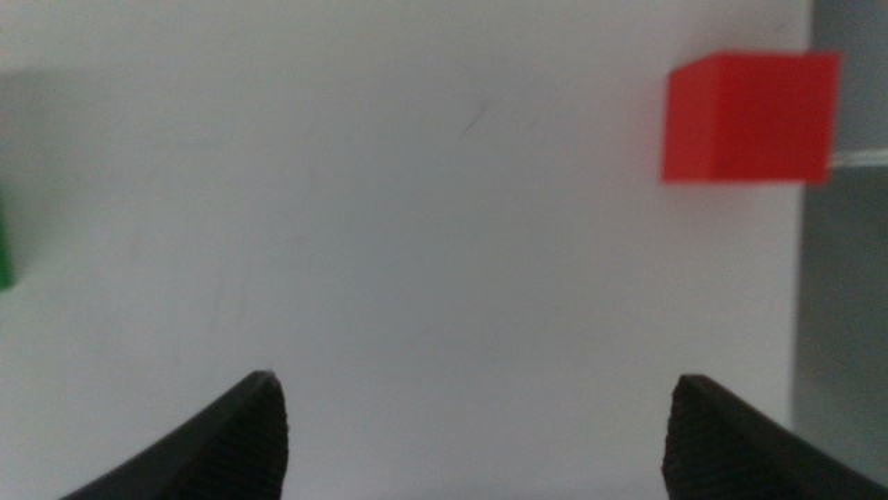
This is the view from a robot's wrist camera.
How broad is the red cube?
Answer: about 0.072 m
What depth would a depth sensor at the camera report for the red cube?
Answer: about 0.252 m
